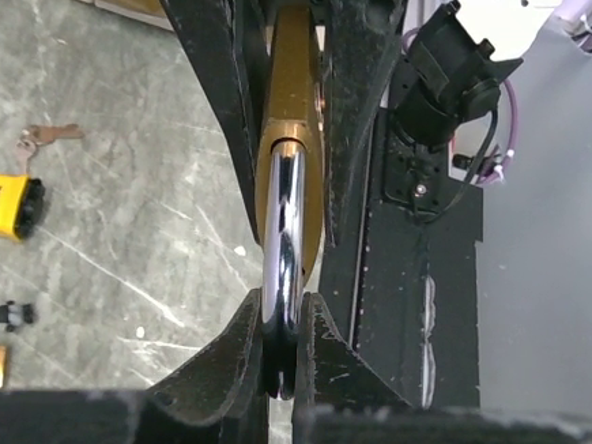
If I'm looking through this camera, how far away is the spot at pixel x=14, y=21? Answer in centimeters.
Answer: ~50.6 cm
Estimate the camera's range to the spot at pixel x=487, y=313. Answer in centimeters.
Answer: ~49.3 cm
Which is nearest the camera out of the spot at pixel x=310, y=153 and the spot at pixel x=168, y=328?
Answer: the spot at pixel x=310, y=153
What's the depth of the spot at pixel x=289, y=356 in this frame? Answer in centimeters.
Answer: ~9.6 cm
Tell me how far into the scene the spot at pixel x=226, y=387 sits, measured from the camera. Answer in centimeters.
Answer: ~8.2 cm
